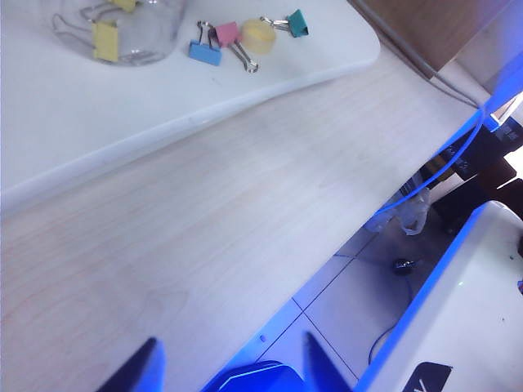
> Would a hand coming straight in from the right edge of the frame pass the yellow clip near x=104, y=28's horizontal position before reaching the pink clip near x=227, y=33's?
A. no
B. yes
A. no
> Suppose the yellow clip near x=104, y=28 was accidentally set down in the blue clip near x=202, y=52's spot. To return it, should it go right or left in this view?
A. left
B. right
A. left
